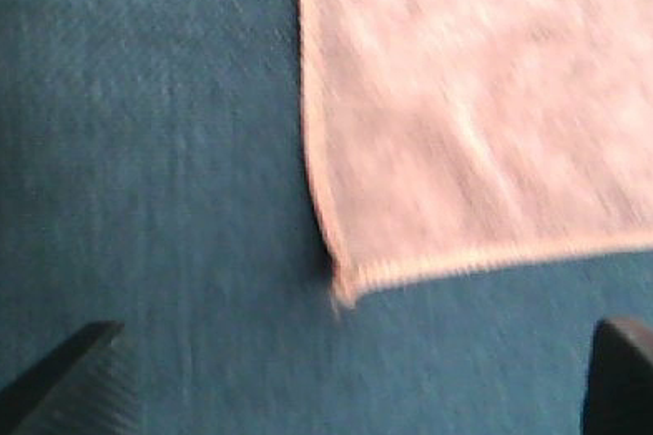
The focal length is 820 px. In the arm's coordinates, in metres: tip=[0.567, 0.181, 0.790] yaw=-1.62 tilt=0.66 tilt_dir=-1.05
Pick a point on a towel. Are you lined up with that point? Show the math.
Towel: pixel (580, 19)
Going straight down, the gripper lands at: (179, 301)
Error right in the picture ~ 0.137 m
Error up in the picture ~ 0.075 m
Picture right, in the arm's axes = (cos(yaw), sin(yaw)) = (cos(-1.62), sin(-1.62)) = (-0.049, -0.999)
Picture up, in the arm's axes = (-sin(yaw), cos(yaw)) = (0.999, -0.049)
Move = error right * picture right + error up * picture up = 0.137 * (-0.049, -0.999) + 0.075 * (0.999, -0.049) = (0.068, -0.141) m
New position = tip + move = (0.567, 0.181) + (0.068, -0.141) = (0.635, 0.040) m
Length of the move = sqrt(0.068**2 + (-0.141)**2) = 0.157 m
Lined up (within 0.02 m)? 0.157 >= 0.02, so no
